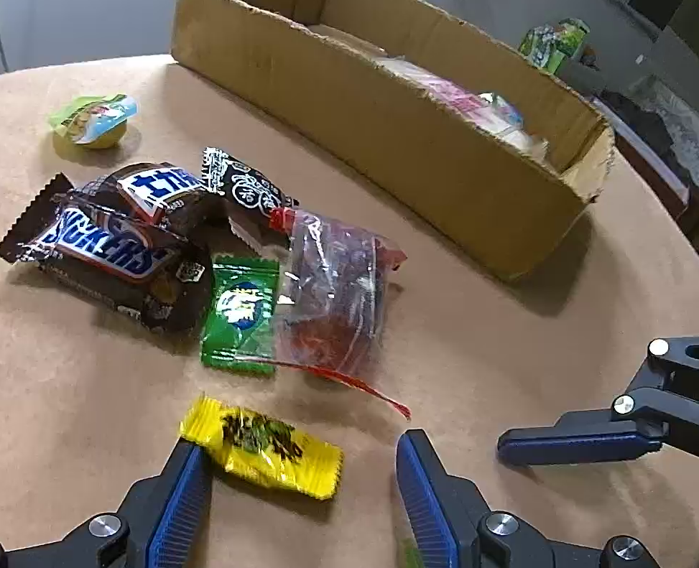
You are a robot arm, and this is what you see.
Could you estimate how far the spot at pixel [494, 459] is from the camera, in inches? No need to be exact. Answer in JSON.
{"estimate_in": 6}
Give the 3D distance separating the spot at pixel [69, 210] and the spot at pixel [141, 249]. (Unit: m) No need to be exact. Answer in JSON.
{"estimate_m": 0.03}
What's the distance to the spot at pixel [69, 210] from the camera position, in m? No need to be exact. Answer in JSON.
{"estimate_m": 0.13}
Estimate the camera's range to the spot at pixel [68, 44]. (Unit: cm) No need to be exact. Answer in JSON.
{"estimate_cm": 50}
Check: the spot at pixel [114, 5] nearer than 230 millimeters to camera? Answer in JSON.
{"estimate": false}
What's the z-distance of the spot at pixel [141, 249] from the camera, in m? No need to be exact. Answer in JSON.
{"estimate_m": 0.14}
